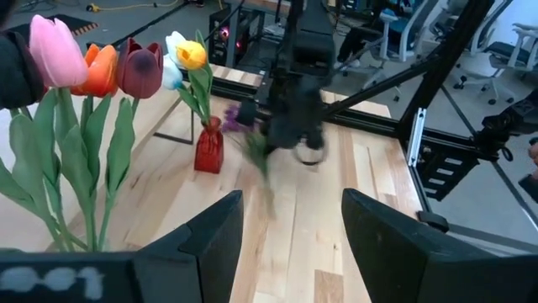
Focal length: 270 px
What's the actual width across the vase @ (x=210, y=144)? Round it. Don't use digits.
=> Five centimetres.
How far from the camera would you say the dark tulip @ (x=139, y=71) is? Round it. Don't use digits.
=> Twenty-two centimetres.
